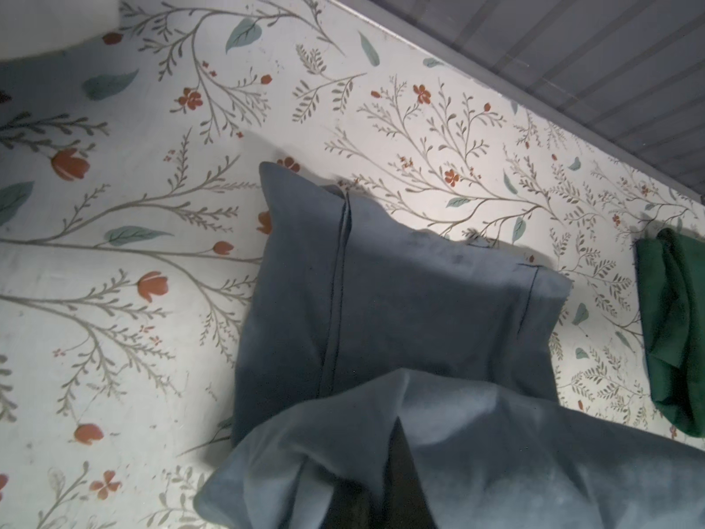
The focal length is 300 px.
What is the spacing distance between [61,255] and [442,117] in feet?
0.940

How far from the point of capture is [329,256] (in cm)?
21.0

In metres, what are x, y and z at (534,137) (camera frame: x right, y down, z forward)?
(0.204, -0.132, 0.316)

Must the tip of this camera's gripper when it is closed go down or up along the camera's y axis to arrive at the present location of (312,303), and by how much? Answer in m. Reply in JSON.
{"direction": "up", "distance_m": 0.027}

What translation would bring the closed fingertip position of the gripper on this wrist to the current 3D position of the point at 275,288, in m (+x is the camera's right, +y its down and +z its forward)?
(-0.056, -0.036, 0.102)

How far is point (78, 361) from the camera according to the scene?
6.53 inches

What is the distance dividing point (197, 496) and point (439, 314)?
0.184m

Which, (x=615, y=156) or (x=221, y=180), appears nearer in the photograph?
(x=221, y=180)

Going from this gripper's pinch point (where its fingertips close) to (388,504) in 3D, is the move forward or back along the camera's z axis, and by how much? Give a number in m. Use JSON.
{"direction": "back", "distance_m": 0.031}

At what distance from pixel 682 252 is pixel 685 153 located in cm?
18.1

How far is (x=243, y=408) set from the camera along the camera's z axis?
7.17 inches

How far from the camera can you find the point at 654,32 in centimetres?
26.2

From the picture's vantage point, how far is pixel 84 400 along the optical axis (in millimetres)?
165

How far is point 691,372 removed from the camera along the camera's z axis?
30.9cm

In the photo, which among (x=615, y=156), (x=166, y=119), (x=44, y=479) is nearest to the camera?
(x=44, y=479)

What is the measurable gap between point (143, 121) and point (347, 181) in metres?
0.131

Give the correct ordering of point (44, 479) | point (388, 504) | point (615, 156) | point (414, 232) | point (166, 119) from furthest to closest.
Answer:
point (615, 156), point (414, 232), point (166, 119), point (44, 479), point (388, 504)

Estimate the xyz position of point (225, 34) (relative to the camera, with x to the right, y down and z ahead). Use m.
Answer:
(-0.087, -0.149, 0.214)

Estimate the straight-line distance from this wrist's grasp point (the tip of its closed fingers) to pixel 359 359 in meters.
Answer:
0.113

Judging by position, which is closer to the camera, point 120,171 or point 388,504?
point 388,504

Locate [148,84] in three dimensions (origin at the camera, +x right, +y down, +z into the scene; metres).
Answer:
(-0.124, -0.103, 0.194)

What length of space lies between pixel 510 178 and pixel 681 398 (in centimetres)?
32.7

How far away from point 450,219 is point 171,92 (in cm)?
22.1

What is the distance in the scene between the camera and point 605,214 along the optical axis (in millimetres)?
345

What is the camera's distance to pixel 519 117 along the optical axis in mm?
311

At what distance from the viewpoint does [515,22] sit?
28.0cm

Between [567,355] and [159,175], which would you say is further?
[567,355]
